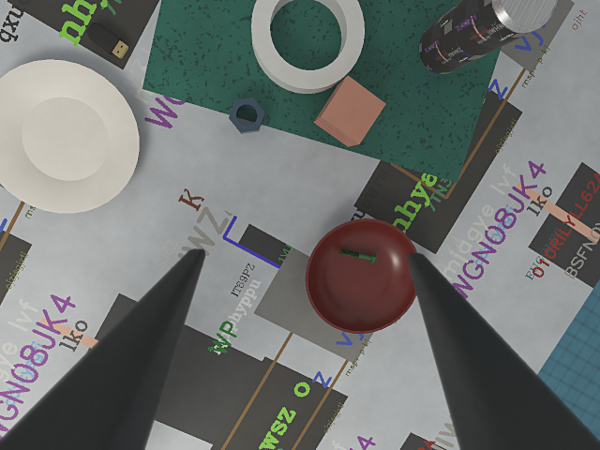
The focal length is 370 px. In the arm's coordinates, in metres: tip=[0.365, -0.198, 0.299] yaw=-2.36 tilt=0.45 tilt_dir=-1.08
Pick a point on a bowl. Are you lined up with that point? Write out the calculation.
Bowl: pixel (358, 280)
Spot straight below the gripper: (271, 195)
Error right in the picture: about 0.100 m
Error up in the picture: about -0.098 m
Picture right, in the arm's axes = (cos(yaw), sin(yaw)) = (cos(-2.36), sin(-2.36)) = (-0.710, -0.704)
Picture up, in the arm's axes = (-sin(yaw), cos(yaw)) = (0.704, -0.710)
Move = error right * picture right + error up * picture up = 0.100 * (-0.710, -0.704) + (-0.098) * (0.704, -0.710) = (-0.140, -0.001) m
New position = tip + move = (0.365, -0.198) + (-0.140, -0.001) = (0.225, -0.199) m
Distance to move = sqrt((-0.140)^2 + (-0.001)^2) = 0.140 m
Lined up (within 0.02 m)? 0.140 >= 0.02, so no
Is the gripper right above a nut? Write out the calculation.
Nut: pixel (243, 104)
Spot straight below the gripper: (271, 195)
Error right in the picture: about -0.029 m
Error up in the picture: about 0.093 m
Picture right, in the arm's axes = (cos(yaw), sin(yaw)) = (cos(-2.36), sin(-2.36)) = (-0.710, -0.704)
Picture up, in the arm's axes = (-sin(yaw), cos(yaw)) = (0.704, -0.710)
Move = error right * picture right + error up * picture up = -0.029 * (-0.710, -0.704) + 0.093 * (0.704, -0.710) = (0.086, -0.046) m
New position = tip + move = (0.365, -0.198) + (0.086, -0.046) = (0.451, -0.244) m
Distance to move = sqrt(0.086^2 + (-0.046)^2) = 0.098 m
Lined up (within 0.02 m)? 0.098 >= 0.02, so no
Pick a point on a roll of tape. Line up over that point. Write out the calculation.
Roll of tape: pixel (301, 78)
Spot straight below the gripper: (271, 195)
Error right in the picture: about 0.029 m
Error up in the picture: about 0.118 m
Picture right, in the arm's axes = (cos(yaw), sin(yaw)) = (cos(-2.36), sin(-2.36)) = (-0.710, -0.704)
Picture up, in the arm's axes = (-sin(yaw), cos(yaw)) = (0.704, -0.710)
Move = error right * picture right + error up * picture up = 0.029 * (-0.710, -0.704) + 0.118 * (0.704, -0.710) = (0.062, -0.104) m
New position = tip + move = (0.365, -0.198) + (0.062, -0.104) = (0.427, -0.302) m
Distance to move = sqrt(0.062^2 + (-0.104)^2) = 0.121 m
Lined up already (within 0.02 m)? 0.121 >= 0.02, so no
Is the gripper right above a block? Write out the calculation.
Block: pixel (350, 112)
Spot straight below the gripper: (271, 195)
Error right in the picture: about 0.074 m
Error up in the picture: about 0.083 m
Picture right, in the arm's axes = (cos(yaw), sin(yaw)) = (cos(-2.36), sin(-2.36)) = (-0.710, -0.704)
Picture up, in the arm's axes = (-sin(yaw), cos(yaw)) = (0.704, -0.710)
Move = error right * picture right + error up * picture up = 0.074 * (-0.710, -0.704) + 0.083 * (0.704, -0.710) = (0.006, -0.111) m
New position = tip + move = (0.365, -0.198) + (0.006, -0.111) = (0.371, -0.309) m
Distance to move = sqrt(0.006^2 + (-0.111)^2) = 0.111 m
Lined up (within 0.02 m)? 0.111 >= 0.02, so no
